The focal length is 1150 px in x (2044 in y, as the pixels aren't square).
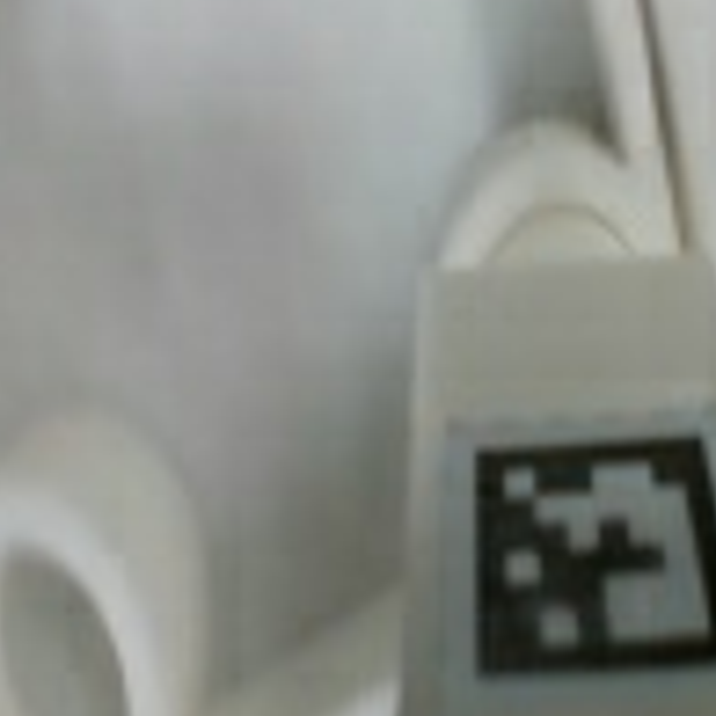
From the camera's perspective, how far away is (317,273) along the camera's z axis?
0.166 m

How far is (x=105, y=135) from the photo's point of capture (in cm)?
16.7

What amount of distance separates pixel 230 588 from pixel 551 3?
0.217 feet

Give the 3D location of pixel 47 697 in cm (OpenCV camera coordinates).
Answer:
(-4.2, 2.7, 17.0)

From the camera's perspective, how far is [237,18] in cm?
16.4

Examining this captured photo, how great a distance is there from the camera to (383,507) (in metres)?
0.168

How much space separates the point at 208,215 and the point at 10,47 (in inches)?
1.13

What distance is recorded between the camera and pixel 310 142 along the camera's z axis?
16.4 cm

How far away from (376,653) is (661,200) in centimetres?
5.6

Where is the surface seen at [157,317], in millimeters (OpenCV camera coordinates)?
(-28, -3, 169)

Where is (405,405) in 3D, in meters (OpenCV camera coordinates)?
(0.007, 0.004, 0.167)

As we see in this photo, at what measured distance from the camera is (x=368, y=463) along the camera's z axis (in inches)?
6.61

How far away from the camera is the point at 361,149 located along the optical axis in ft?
0.537

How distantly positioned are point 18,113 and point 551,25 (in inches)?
2.89

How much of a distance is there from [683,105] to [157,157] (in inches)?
2.93

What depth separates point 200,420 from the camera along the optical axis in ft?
0.558

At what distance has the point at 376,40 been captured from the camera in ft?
0.531

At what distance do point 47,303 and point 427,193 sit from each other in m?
0.053
